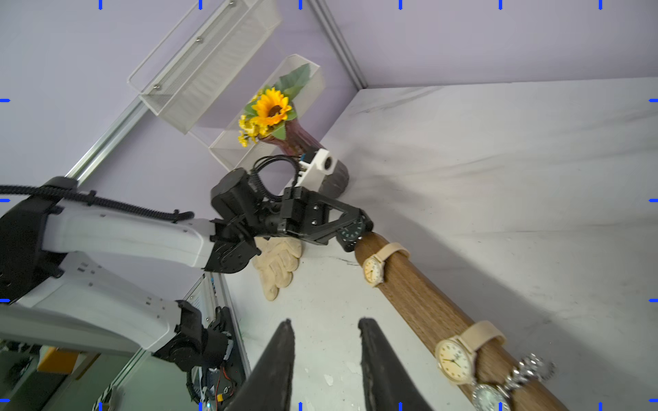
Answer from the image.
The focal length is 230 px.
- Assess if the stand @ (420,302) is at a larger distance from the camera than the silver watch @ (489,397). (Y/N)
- Y
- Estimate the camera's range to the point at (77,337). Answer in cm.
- 80.7 centimetres
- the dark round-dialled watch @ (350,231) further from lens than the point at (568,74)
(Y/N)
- N
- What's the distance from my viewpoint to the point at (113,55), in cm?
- 48.2 centimetres
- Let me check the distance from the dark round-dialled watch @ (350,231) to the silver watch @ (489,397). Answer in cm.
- 20.2 centimetres
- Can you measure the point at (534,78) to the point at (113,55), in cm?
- 83.1 centimetres
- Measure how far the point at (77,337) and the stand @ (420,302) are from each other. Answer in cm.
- 117.0 centimetres
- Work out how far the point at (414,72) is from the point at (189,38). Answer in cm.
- 55.1 centimetres
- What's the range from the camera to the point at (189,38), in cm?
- 52.2 centimetres
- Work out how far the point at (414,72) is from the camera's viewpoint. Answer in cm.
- 60.9 centimetres
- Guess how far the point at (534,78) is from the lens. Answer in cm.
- 42.1 centimetres
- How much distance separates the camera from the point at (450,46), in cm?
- 49.1 centimetres
